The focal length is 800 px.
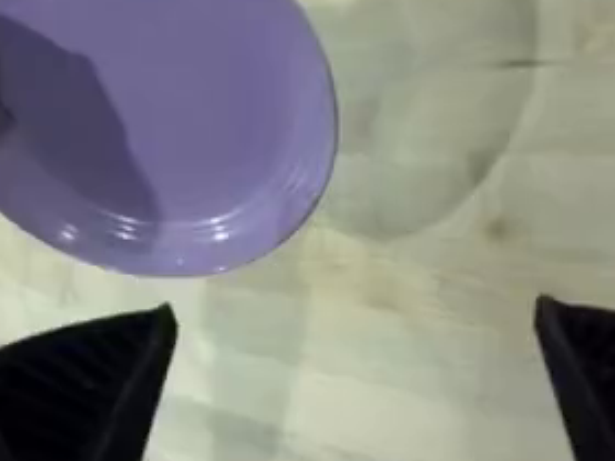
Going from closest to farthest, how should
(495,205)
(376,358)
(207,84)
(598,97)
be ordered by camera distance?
(207,84)
(598,97)
(495,205)
(376,358)

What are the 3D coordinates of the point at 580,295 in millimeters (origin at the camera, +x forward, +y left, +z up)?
(384, -133, -32)

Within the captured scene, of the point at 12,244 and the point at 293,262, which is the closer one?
the point at 293,262

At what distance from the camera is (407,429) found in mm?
461

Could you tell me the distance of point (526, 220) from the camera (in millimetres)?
403

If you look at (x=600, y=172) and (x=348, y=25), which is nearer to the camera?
(x=600, y=172)

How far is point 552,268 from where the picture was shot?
1.293 feet

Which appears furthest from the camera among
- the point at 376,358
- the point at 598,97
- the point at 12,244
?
the point at 12,244

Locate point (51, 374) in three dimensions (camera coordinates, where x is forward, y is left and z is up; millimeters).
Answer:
(159, 50, -28)

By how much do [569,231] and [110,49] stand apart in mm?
227

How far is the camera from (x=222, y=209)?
365 millimetres

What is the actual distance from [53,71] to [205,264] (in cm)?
10.4

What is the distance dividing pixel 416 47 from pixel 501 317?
6.13 inches

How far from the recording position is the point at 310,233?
1.663 ft

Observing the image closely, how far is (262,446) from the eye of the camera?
1.801 ft

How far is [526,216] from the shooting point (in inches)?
15.88

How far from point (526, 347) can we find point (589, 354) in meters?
0.257

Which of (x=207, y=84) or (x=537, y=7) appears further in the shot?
(x=537, y=7)

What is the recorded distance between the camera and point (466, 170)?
42.6 centimetres

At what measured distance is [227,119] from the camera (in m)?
0.337

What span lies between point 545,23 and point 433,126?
3.19 inches

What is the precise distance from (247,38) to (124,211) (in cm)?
11.1

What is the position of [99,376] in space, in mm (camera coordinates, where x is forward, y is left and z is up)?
(161, 41, -29)
